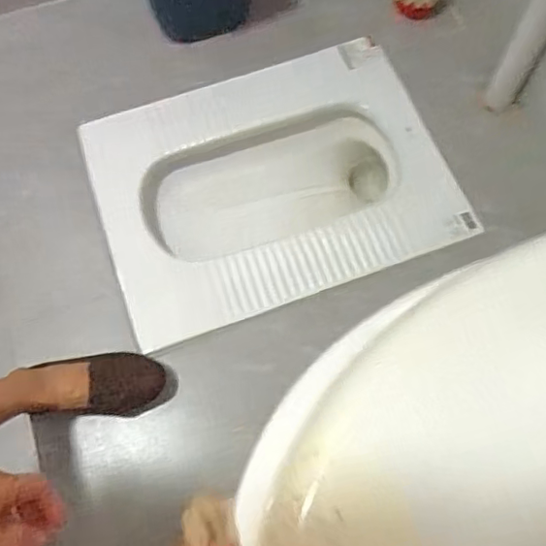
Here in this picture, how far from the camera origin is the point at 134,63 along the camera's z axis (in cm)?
110.0

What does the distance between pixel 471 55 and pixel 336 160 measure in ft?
1.016

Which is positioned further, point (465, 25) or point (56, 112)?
point (56, 112)

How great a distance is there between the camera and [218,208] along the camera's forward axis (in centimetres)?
105.7

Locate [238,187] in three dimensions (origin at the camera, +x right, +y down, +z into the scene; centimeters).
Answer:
(-6.6, -16.2, 105.8)

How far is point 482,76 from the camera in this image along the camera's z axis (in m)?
1.005

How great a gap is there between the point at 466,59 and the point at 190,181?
1.834 ft

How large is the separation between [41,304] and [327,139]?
0.613 m

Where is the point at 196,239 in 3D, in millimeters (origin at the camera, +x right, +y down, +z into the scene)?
(-144, -64, 1054)

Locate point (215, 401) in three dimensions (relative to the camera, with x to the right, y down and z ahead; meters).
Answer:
(-0.084, 0.188, 0.832)

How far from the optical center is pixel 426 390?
40.9 centimetres

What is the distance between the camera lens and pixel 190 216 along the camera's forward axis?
1.041 metres

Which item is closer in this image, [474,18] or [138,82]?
[474,18]

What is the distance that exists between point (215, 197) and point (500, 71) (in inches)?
21.88

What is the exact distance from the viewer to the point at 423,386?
411 millimetres

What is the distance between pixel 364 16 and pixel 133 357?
79.8 centimetres

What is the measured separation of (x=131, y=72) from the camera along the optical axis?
1112mm

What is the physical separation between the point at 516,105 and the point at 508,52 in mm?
103

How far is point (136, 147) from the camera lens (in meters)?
0.980

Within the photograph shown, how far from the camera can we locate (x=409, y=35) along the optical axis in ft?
3.595

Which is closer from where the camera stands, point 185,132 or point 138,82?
point 185,132
